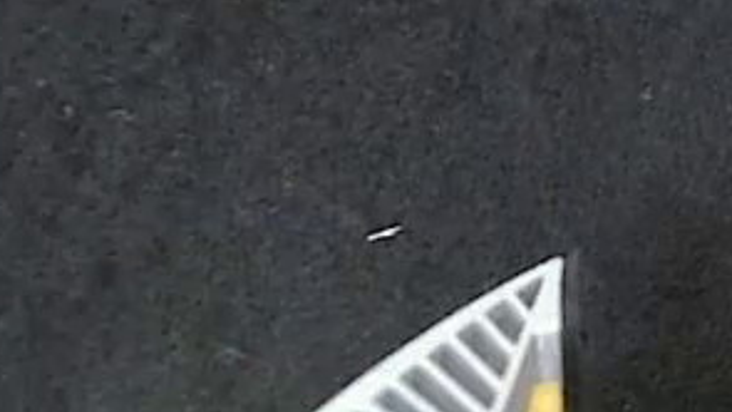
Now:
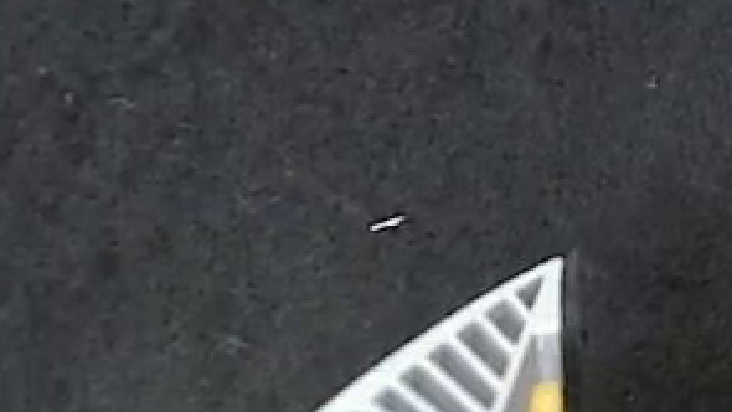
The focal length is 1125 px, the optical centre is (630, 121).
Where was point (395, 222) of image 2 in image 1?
[392, 232]
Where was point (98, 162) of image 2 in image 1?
[97, 173]
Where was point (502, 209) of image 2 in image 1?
[498, 219]
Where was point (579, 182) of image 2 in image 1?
[575, 192]
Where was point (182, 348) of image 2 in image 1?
[180, 358]
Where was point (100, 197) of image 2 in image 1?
[99, 208]
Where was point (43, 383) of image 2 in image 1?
[42, 393]
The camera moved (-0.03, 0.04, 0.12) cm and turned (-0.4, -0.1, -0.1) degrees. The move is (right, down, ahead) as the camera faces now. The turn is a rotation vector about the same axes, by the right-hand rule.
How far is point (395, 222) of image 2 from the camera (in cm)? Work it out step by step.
In image 1: (392, 232)
Lens distortion: small
Without the rotation = (392, 232) rotated by (0.4, 0.1, 0.1) degrees = (394, 224)
Disparity in y = 224 - 222 = 2 px, too small to triangulate
Depth: about 14.9 cm
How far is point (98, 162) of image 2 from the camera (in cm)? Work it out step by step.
In image 1: (97, 173)
Lens distortion: small
Without the rotation = (97, 173) rotated by (0.4, 0.1, 0.1) degrees = (99, 164)
Disparity in y = 164 - 162 = 2 px, too small to triangulate
Depth: about 14.3 cm
